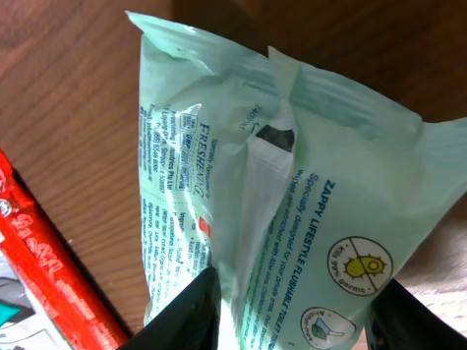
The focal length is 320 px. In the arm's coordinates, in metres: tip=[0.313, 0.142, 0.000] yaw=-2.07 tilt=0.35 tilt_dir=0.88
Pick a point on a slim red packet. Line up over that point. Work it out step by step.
Slim red packet: at (32, 249)
Going straight down, the gripper lands at: (281, 292)
Offset right in the picture ≈ -0.117 m
Offset up in the picture ≈ -0.014 m (measured in the arm's xy plane; from this camera angle, the point appears above the landing spot)
Picture right, in the arm's axes = (cos(yaw), sin(yaw)) = (cos(-2.07), sin(-2.07)) = (-0.479, -0.878)
Picture up, in the arm's axes = (-sin(yaw), cos(yaw)) = (0.878, -0.479)
Move = offset right · picture right + offset up · picture up = -0.117 · (-0.479, -0.878) + (-0.014) · (0.878, -0.479) = (0.044, 0.109) m
Target = tip + move = (0.313, 0.142) + (0.044, 0.109) = (0.357, 0.251) m
Distance to move = √(0.044² + 0.109²) = 0.118 m
Lined up to begin with (within 0.02 m)? 0.118 ≥ 0.02, so no
